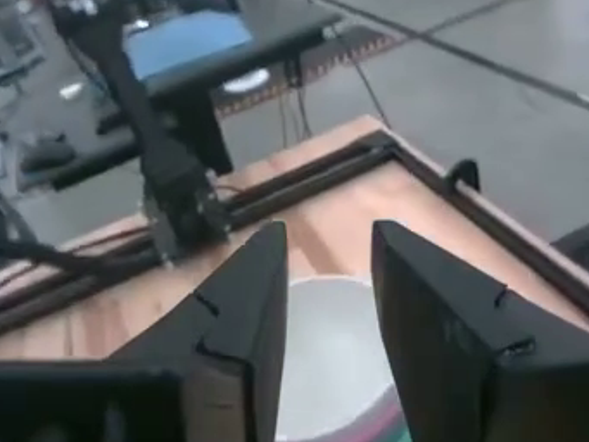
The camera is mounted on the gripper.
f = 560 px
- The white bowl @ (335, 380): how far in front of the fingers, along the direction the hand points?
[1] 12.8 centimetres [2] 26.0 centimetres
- [2] 26.0 centimetres
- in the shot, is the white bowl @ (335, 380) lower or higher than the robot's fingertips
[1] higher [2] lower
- [2] lower
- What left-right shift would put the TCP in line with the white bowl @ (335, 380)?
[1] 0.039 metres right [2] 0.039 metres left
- [1] 0.039 metres right
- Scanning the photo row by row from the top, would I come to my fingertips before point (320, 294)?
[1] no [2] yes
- [2] yes
